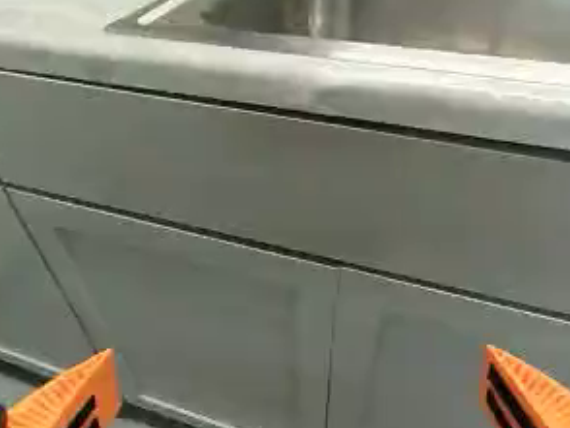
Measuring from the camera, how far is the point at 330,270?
0.484 meters

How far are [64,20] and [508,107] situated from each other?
40.8 cm

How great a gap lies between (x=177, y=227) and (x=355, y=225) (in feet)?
0.702

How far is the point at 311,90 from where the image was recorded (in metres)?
0.367

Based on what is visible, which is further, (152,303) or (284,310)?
(152,303)

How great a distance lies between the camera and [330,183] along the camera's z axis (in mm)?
414

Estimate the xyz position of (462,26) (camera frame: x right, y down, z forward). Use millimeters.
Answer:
(269, -283, 726)

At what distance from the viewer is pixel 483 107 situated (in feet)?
1.080

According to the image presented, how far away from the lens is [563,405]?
5.26 inches

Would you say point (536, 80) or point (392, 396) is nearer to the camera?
point (536, 80)

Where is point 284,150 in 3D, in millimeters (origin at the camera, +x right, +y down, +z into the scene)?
(-1, -54, 409)

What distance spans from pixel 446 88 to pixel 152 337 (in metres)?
0.592

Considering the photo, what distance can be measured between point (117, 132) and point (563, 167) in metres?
0.389

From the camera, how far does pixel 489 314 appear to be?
0.444 m

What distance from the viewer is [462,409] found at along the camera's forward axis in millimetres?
563

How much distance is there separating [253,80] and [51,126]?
244mm

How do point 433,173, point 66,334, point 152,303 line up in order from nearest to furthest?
point 433,173
point 152,303
point 66,334

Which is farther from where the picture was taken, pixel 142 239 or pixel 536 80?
pixel 142 239

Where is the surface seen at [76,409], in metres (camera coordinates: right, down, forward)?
(-0.068, 0.063, 0.146)

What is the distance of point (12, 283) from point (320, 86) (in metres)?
0.680

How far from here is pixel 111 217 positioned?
1.818 feet

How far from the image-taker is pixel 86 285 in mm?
695

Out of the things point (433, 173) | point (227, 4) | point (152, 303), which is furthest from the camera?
point (152, 303)
